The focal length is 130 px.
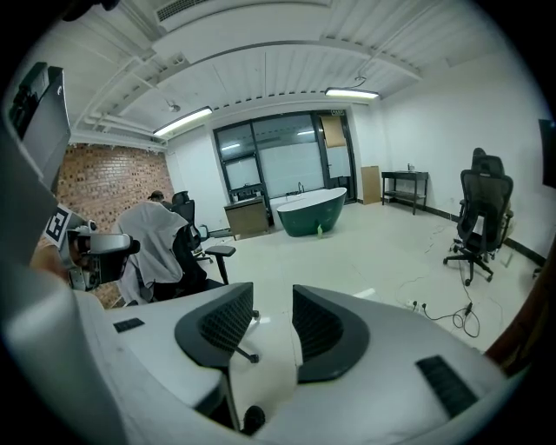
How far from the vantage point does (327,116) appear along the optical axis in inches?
103.98

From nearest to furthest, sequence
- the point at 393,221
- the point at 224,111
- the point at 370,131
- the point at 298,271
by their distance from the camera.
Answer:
the point at 298,271 < the point at 393,221 < the point at 224,111 < the point at 370,131

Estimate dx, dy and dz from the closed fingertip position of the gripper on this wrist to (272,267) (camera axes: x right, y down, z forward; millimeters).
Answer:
(-36, 514, 1462)

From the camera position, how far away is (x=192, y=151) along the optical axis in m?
2.497

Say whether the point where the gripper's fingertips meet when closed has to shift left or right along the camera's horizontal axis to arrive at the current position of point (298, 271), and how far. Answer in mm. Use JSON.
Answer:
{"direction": "right", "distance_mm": 260}

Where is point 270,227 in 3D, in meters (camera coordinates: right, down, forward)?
(-0.115, 0.125, 2.875)

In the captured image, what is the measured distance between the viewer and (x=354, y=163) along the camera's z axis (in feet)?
9.827

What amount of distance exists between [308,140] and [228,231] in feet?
9.790

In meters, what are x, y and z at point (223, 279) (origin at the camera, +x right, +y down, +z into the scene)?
(-0.365, 0.406, 0.838)

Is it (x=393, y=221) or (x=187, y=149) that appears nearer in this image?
(x=393, y=221)

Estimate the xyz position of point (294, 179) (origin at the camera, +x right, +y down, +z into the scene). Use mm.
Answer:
(479, -1056, 3158)

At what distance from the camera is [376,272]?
1065 mm

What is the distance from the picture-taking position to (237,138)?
2.785m

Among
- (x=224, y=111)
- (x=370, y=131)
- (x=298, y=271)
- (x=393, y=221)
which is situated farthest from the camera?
(x=370, y=131)

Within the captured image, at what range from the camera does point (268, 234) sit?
2.562 meters

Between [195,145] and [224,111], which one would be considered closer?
[224,111]

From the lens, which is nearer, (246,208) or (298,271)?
(298,271)

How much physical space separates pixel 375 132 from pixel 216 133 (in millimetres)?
3951

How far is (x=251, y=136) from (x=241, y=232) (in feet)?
7.446

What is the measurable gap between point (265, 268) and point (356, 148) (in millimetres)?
3463

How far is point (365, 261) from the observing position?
4.146 ft

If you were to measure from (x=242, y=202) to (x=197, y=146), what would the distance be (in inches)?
70.44

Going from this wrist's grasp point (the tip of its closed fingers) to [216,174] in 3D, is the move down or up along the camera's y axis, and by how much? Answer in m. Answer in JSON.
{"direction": "up", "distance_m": 1.119}

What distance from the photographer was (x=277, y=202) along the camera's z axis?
2.649 metres

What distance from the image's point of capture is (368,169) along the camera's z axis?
275.4cm

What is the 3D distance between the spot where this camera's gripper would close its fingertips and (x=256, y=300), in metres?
1.233

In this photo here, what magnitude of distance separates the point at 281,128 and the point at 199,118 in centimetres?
192.1
